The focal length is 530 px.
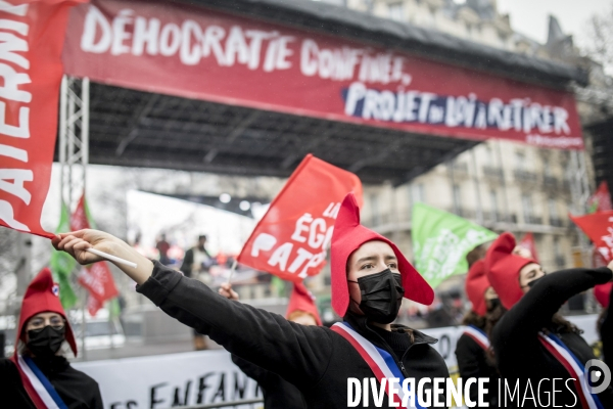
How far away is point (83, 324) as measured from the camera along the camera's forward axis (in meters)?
6.74

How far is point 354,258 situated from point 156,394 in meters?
2.73

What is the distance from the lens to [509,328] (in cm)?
256

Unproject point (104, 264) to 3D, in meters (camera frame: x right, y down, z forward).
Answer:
(-2.78, 0.82, 7.34)

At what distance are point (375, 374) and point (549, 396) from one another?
4.52 feet

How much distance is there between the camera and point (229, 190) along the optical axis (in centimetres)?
2741

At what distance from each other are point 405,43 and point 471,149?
5.96 meters

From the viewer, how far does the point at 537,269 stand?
3127mm

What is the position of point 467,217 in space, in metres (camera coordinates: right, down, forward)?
(10.30, 0.82, 34.03)

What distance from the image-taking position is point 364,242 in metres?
2.02

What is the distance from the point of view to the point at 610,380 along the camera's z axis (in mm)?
2713

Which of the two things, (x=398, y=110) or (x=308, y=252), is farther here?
(x=398, y=110)

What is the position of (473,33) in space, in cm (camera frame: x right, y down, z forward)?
(961, -985, 3061)

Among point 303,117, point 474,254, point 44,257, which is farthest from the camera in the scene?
point 44,257

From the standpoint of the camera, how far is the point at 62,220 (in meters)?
6.82

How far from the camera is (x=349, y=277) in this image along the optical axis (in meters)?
2.01

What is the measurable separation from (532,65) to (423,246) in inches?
269

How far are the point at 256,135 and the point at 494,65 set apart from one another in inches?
220

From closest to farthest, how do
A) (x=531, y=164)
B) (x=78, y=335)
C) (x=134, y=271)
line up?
1. (x=134, y=271)
2. (x=78, y=335)
3. (x=531, y=164)

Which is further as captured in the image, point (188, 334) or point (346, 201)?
point (188, 334)

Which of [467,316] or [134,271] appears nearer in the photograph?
[134,271]

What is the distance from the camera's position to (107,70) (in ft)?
22.2

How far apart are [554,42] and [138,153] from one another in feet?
35.5
